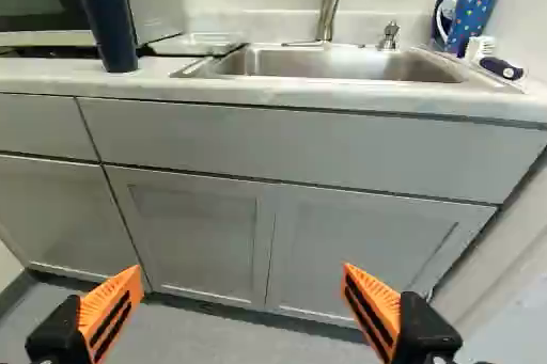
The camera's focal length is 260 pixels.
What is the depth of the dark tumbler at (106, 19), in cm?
50.1
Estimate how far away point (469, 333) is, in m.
0.621
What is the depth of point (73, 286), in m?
1.097
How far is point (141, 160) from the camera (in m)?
0.612
